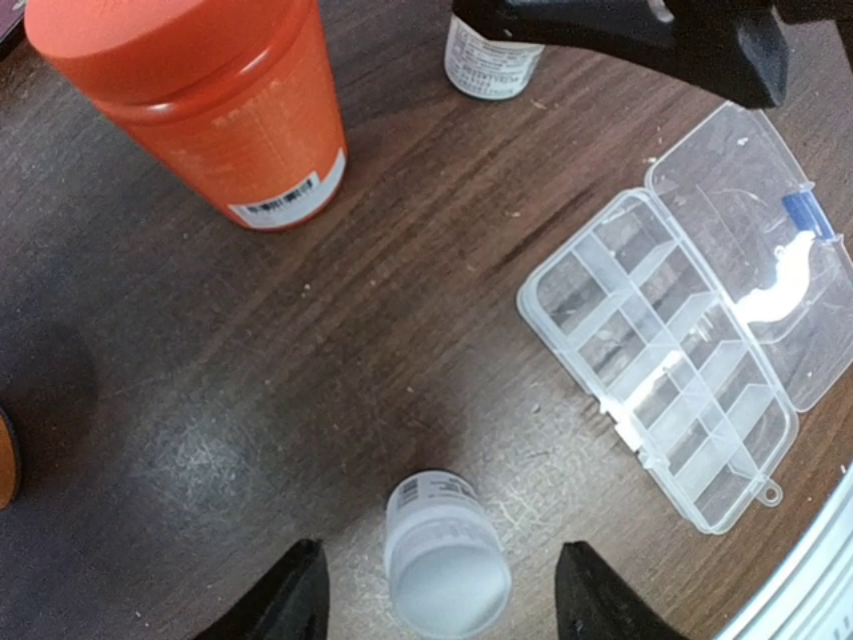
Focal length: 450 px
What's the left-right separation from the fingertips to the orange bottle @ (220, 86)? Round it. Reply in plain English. To line the gripper up with the orange bottle @ (220, 86), it needs to move 4 cm to the left.
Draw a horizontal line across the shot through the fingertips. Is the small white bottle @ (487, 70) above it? Yes.
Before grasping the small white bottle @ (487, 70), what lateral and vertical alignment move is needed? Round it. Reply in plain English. Lining the jaws up with the small white bottle @ (487, 70) requires a translation of 1 cm to the right and 11 cm up.
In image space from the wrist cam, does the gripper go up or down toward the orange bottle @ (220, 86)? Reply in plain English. In the camera picture, the jaws need to travel toward the orange bottle @ (220, 86) by going up.
